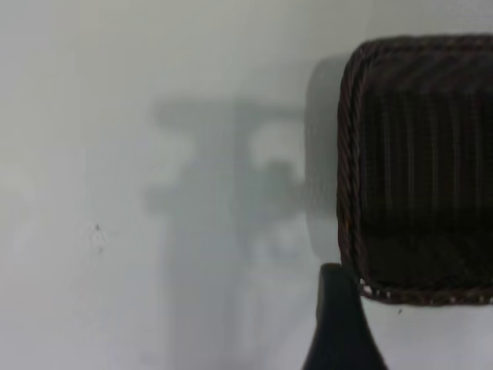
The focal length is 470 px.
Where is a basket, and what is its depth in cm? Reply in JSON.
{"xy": [416, 154], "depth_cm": 42.4}
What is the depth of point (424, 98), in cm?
42.1
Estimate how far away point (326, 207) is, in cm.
44.3
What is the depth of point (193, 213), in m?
0.435
